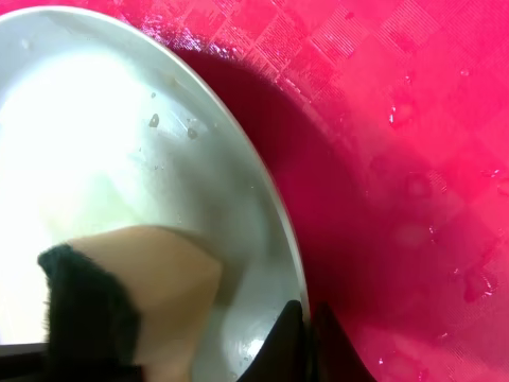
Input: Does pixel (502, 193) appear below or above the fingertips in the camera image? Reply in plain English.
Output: Pixel (502, 193) appears above the fingertips in the camera image.
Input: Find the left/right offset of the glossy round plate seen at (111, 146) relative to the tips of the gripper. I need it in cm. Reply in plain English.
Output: Around 7.0 centimetres to the left.
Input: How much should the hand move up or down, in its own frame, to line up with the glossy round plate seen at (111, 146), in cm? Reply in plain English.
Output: 3.4 centimetres up relative to the gripper axis.
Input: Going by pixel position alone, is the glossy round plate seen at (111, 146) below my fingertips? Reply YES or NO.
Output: NO.
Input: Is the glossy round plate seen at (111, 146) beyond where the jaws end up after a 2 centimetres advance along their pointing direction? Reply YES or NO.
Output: YES
